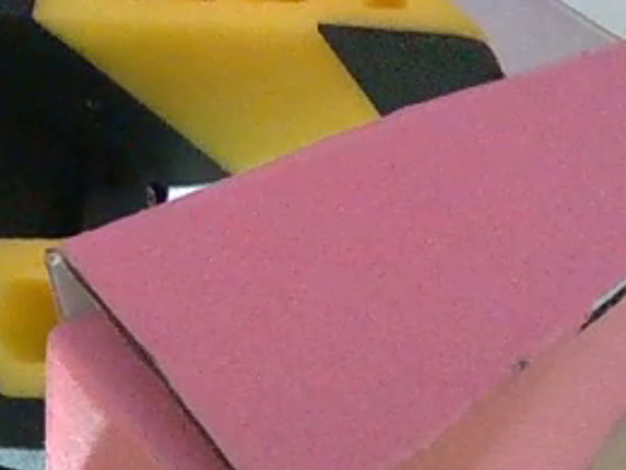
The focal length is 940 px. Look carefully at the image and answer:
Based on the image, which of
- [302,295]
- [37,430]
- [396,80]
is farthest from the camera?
[396,80]

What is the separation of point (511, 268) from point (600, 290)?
1.0cm

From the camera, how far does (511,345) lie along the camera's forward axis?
87mm

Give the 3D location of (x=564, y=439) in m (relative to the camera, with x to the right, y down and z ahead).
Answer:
(0.037, 0.030, 0.145)

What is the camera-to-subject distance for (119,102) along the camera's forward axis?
149 mm

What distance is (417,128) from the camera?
0.105 metres

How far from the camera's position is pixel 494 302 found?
9.0 cm

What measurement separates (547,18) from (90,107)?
0.311 feet

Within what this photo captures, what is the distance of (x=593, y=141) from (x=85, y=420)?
73mm

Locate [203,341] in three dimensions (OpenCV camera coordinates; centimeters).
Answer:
(-0.9, 0.8, 7.3)

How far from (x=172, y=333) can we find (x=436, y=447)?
0.079ft

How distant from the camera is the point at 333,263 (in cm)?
8.5

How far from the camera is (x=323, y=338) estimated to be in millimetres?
78

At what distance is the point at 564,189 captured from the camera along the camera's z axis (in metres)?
0.109

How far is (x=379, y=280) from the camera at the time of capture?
86 mm

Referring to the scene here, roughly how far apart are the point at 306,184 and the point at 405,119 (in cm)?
2.0

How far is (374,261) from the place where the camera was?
0.087 metres

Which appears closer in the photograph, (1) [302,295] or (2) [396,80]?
(1) [302,295]

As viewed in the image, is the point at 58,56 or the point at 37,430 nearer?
the point at 37,430

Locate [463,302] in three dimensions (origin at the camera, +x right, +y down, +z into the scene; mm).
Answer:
(14, 6, 88)

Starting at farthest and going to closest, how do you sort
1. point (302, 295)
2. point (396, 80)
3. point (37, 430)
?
point (396, 80) > point (37, 430) > point (302, 295)
